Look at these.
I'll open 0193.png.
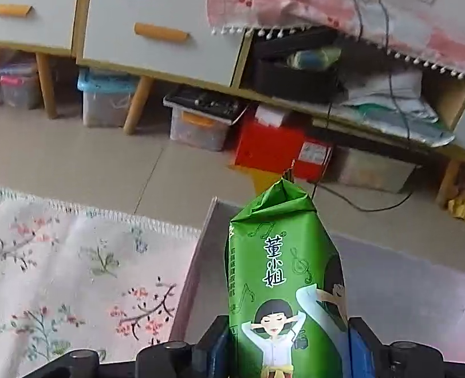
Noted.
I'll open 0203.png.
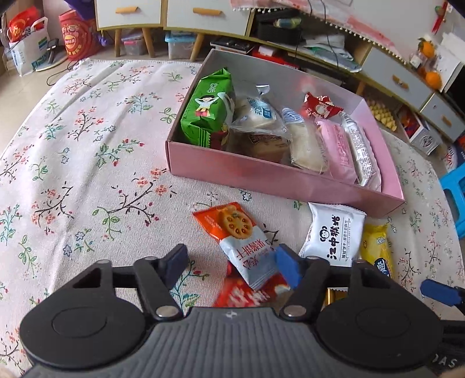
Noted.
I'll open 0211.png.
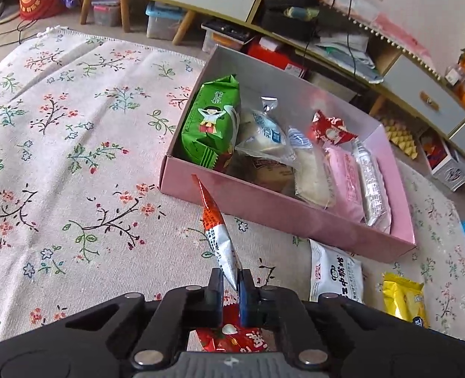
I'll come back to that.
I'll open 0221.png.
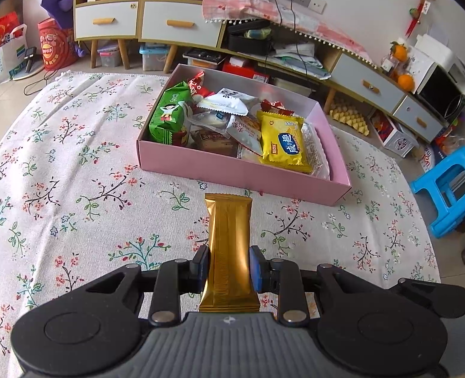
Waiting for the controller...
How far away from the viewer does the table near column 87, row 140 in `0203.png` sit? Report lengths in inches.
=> Depth: 7.7 in.
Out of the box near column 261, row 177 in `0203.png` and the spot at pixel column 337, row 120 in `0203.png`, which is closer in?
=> Should be the box near column 261, row 177 in `0203.png`.
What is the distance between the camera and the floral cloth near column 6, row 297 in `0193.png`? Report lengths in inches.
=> I'd estimate 9.8 in.
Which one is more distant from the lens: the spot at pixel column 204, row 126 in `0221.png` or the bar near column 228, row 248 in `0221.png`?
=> The farther one is the spot at pixel column 204, row 126 in `0221.png`.
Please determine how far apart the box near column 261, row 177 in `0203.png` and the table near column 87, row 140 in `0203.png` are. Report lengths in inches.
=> Best guess: 7.5 in.
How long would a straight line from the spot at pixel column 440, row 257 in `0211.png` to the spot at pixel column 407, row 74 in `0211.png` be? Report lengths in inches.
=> approx 33.2 in
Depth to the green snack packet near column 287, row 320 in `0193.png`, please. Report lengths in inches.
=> 4.9 in.
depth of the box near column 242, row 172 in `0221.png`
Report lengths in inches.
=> The box near column 242, row 172 in `0221.png` sits about 9.1 in away.
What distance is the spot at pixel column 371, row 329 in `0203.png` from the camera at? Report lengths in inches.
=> It's roughly 1.7 in from the lens.
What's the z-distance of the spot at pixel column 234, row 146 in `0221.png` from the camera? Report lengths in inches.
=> The spot at pixel column 234, row 146 in `0221.png` sits about 10.1 in away.
